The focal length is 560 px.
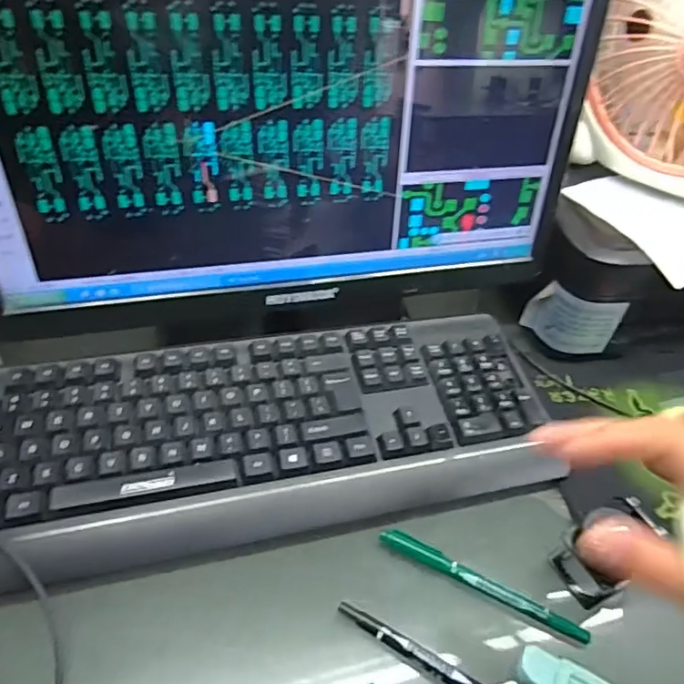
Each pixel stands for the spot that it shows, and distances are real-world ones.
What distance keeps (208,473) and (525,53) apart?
35.9 centimetres

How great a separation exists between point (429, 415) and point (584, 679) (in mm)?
189

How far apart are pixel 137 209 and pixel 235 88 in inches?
4.06

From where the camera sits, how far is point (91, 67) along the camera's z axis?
0.327 m

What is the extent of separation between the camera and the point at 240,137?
0.370 m

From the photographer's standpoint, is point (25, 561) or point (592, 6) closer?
point (25, 561)

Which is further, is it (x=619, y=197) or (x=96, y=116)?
(x=619, y=197)

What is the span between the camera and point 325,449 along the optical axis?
0.397 m

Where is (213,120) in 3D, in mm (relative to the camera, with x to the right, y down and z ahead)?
(-81, -141, 360)

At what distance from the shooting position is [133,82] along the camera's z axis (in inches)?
13.28

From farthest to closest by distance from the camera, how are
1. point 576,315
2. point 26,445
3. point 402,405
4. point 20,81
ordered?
point 576,315 → point 402,405 → point 26,445 → point 20,81

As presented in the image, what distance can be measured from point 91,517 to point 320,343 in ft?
0.664

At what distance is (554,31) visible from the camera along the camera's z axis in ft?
1.257

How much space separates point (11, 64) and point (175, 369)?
0.213 metres

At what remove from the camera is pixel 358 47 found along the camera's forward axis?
357 millimetres

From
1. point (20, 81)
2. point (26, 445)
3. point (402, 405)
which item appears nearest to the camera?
point (20, 81)

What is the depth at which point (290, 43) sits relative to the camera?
13.62 inches

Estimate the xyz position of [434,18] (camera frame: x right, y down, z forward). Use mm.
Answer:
(61, -208, 358)

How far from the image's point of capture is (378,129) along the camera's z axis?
39.1 cm

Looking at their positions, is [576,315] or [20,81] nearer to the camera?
[20,81]

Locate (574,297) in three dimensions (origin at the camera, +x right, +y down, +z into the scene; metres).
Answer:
(0.204, -0.040, 0.484)

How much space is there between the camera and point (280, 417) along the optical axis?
0.408 meters

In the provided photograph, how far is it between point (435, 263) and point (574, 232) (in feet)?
0.398
